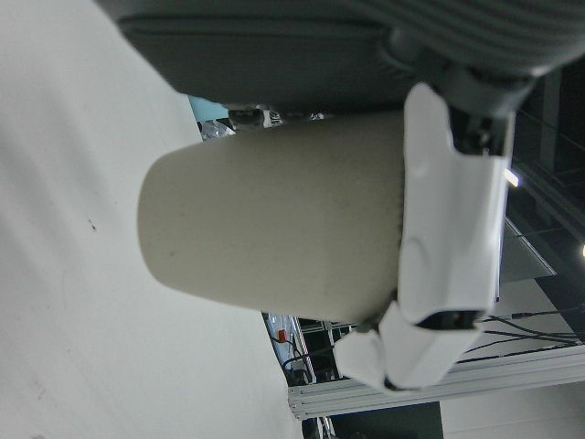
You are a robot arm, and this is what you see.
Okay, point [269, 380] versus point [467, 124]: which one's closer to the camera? point [467, 124]
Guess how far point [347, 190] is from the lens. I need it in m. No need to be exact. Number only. 0.10
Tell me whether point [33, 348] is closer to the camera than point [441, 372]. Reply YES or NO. NO
